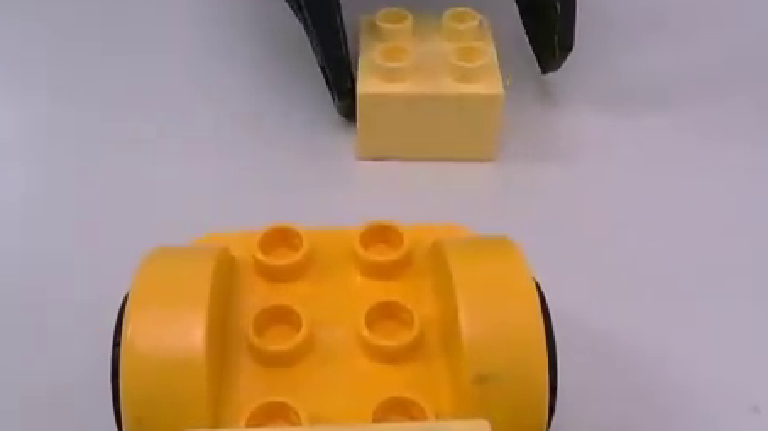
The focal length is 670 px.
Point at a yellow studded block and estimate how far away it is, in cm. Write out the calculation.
Position in the image: (430, 85)
Edge pixels: (357, 83), (501, 83)
Apparent span = 501 - 357 = 144 px
Real span ~ 3.1 cm
Distance from the camera = focal length * real span / apparent span = 670 * 3.1 / 144 = 14.4 cm
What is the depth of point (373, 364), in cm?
8.7
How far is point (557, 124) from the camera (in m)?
0.162
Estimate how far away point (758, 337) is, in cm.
11.9
